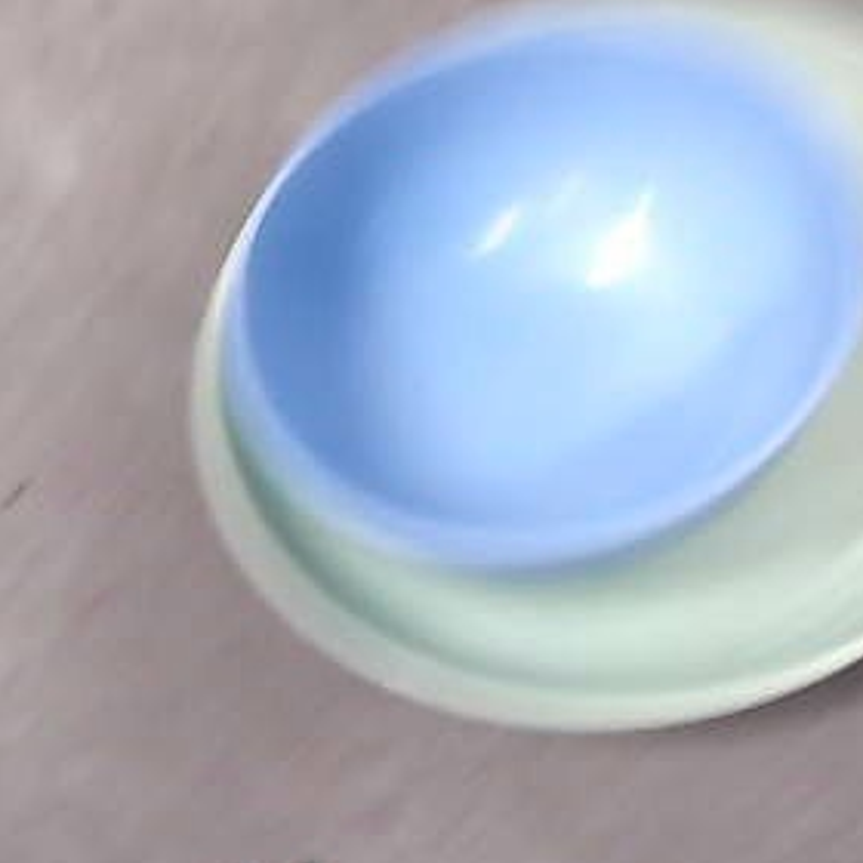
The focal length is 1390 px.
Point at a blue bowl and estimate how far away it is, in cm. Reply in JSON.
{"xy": [553, 282], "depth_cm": 35.3}
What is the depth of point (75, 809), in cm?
33.4
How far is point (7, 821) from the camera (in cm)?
33.7
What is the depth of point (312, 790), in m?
0.323
